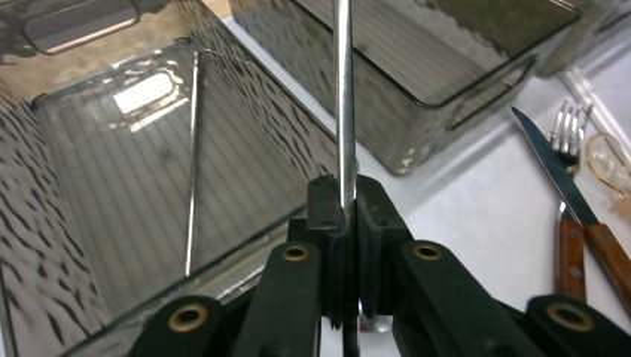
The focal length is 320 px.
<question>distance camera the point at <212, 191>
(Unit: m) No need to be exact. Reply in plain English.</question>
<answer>In camera coordinates, the point at <212, 191> has a depth of 0.23 metres.</answer>
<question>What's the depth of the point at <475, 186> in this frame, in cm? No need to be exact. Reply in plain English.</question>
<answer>The point at <475, 186> is at a depth of 24 centimetres.</answer>
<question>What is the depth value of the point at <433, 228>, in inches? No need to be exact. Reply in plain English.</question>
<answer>Seen from the camera, the point at <433, 228> lies at a depth of 9 inches.</answer>
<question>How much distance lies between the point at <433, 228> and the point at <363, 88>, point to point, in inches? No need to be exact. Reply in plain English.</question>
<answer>From the point at <433, 228> to the point at <363, 88> it is 4 inches.</answer>
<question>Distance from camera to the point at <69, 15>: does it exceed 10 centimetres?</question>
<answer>Yes.</answer>
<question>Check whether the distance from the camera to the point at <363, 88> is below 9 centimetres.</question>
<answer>No.</answer>
